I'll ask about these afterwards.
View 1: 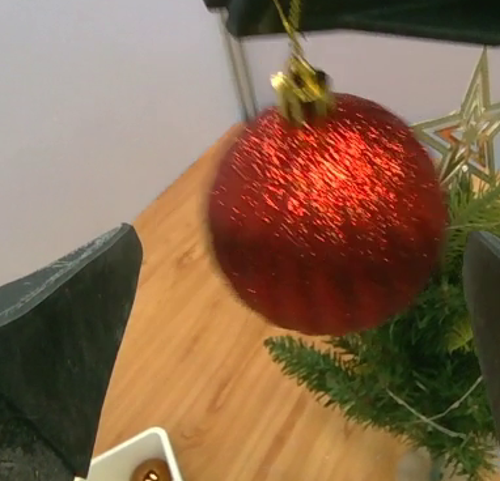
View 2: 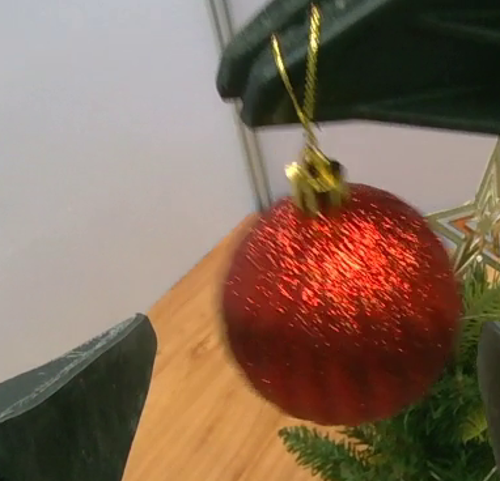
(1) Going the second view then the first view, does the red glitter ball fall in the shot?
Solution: no
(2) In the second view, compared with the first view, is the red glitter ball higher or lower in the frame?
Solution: lower
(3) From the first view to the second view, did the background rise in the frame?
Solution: no
